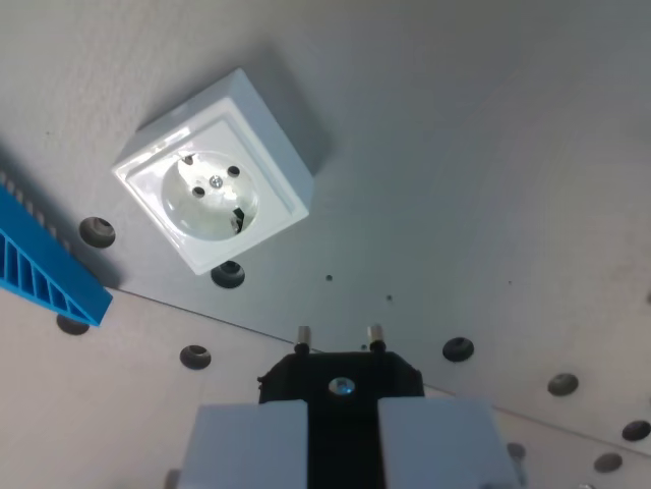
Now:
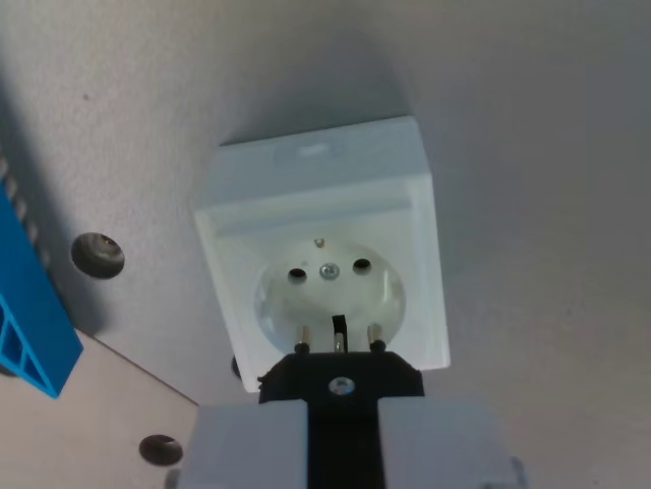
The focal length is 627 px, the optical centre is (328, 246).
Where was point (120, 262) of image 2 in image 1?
[113, 233]
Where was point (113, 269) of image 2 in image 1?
[111, 239]
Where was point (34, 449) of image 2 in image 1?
[115, 384]
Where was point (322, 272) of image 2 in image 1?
[212, 183]
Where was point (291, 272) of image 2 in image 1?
[194, 190]
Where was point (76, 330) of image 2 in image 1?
[105, 287]
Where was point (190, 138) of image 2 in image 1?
[116, 134]
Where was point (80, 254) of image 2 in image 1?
[87, 235]
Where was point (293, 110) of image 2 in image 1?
[168, 92]
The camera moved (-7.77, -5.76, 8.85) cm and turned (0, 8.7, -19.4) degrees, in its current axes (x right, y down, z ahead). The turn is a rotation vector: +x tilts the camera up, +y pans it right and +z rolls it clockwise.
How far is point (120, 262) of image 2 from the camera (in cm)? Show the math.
Same point in image 1: (113, 233)
Lens distortion: small
Without the rotation = (113, 233) rotated by (0, -8.7, 19.4) degrees = (20, 140)
Shift in y = 140 − 262 = -122 px
Pixels from centre = 140 − 246 = -106 px
Depth = (focal length × move down − pixels from centre × move ahead) ÷ shift = (627 × (-5.76) − (-106) × 8.85) ÷ (-122) = (-3611.52 − (-938.1)) ÷ (-122) = -2673.42 ÷ (-122) = 21.9 cm
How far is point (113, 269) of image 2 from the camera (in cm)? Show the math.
Same point in image 1: (111, 239)
Lens distortion: small
Without the rotation = (111, 239) rotated by (0, -8.7, 19.4) degrees = (16, 145)
Shift in y = 145 − 269 = -124 px
Pixels from centre = 145 − 246 = -101 px
Depth = (focal length × move down − pixels from centre × move ahead) ÷ shift = (627 × (-5.76) − (-101) × 8.85) ÷ (-124) = (-3611.52 − (-893.85)) ÷ (-124) = -2717.67 ÷ (-124) = 21.9 cm
